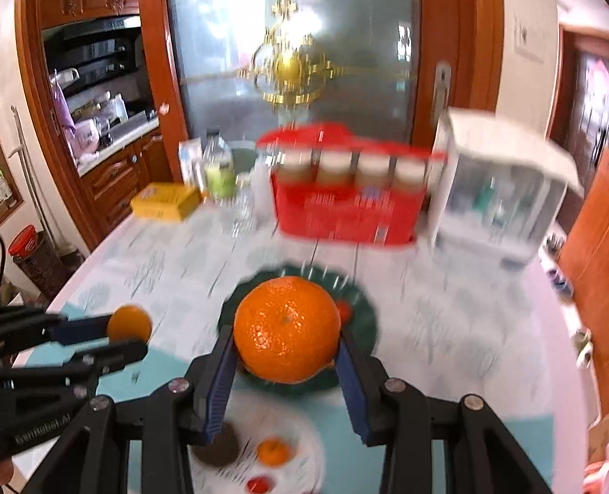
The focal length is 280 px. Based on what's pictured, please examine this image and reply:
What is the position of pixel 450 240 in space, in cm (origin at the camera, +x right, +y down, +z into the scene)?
(29.7, -1.7, 50.5)

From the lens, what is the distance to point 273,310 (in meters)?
0.103

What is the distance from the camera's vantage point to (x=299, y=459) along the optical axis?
0.267 metres

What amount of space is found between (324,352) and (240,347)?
1.34 inches

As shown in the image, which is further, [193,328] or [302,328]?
[193,328]

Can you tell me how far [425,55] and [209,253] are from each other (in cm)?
64.4

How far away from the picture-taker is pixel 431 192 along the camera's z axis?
0.568 m

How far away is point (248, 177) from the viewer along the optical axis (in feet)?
2.185

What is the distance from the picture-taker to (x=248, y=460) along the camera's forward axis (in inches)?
10.34

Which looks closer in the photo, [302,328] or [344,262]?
[302,328]

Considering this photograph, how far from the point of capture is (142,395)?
31.5 centimetres

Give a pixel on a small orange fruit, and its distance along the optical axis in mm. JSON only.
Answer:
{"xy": [272, 452], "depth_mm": 250}

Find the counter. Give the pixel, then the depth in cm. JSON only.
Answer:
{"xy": [442, 311], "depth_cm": 43.5}

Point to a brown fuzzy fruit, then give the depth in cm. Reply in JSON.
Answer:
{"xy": [218, 446], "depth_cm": 23.6}

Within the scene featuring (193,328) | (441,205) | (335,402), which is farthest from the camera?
(441,205)

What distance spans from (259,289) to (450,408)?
0.087m

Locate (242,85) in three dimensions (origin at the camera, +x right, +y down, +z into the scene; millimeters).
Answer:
(-148, -410, 594)

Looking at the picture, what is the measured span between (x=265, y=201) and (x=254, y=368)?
1.843ft

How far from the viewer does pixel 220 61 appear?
553mm

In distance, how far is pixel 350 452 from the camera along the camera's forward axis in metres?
0.273
